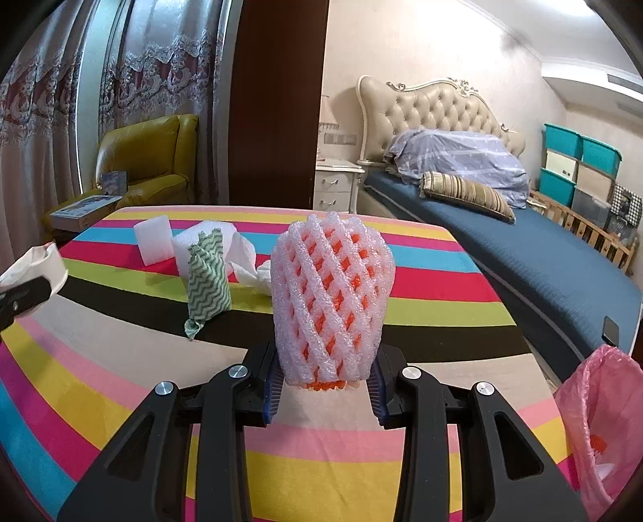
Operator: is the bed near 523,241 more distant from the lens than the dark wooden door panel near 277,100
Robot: Yes
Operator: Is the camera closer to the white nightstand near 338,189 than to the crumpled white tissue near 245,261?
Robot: No
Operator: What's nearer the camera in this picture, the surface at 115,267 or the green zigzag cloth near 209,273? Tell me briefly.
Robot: Going with the green zigzag cloth near 209,273.
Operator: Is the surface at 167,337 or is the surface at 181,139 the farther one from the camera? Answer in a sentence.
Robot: The surface at 181,139, it's more distant.
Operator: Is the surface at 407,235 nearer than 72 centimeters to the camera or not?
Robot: Yes
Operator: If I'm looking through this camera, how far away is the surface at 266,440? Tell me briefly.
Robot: About 12.6 centimeters.
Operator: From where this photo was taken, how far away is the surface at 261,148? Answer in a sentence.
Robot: It's 67.3 centimeters away.
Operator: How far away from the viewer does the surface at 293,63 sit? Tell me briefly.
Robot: Approximately 54.8 centimeters.
